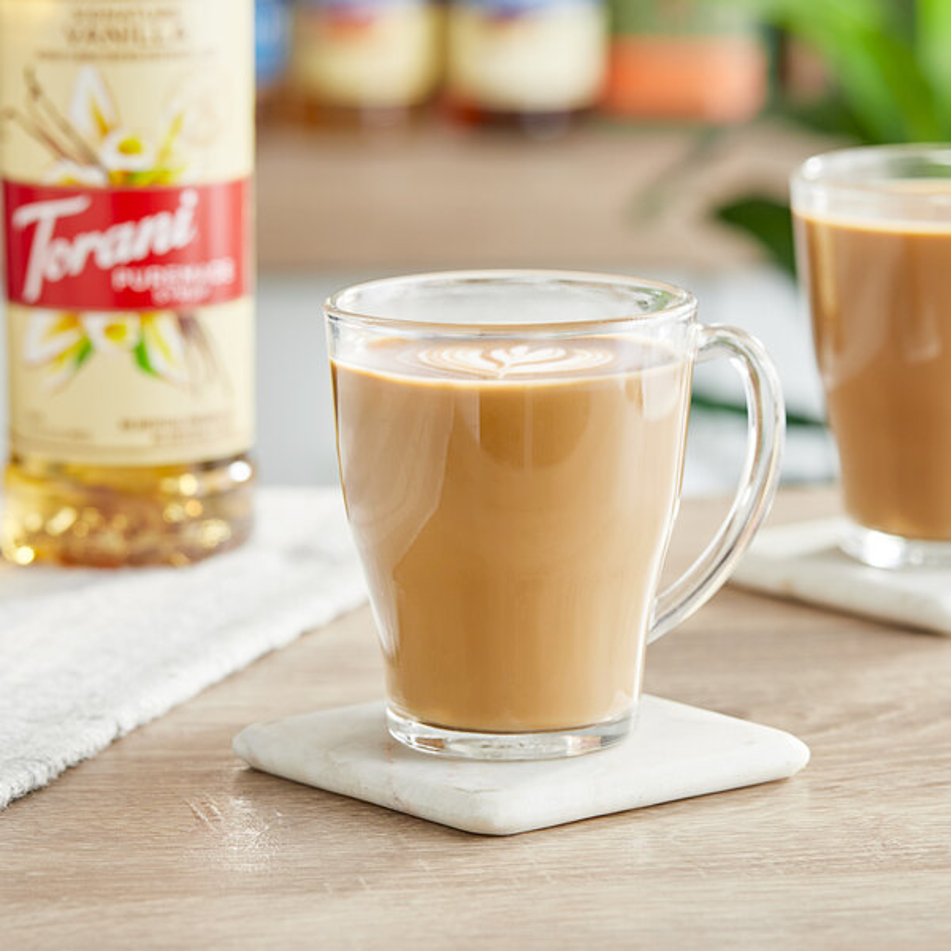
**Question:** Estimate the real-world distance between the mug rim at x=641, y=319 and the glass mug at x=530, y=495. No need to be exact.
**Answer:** 5 cm

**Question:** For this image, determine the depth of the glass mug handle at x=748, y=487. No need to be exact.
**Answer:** 68 cm

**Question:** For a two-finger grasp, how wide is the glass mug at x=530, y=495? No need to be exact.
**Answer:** 11 cm

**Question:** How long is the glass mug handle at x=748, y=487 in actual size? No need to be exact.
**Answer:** 7 cm

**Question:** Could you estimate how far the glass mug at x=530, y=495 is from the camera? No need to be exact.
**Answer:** 63 cm

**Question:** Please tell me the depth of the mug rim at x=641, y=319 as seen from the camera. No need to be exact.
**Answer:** 63 cm

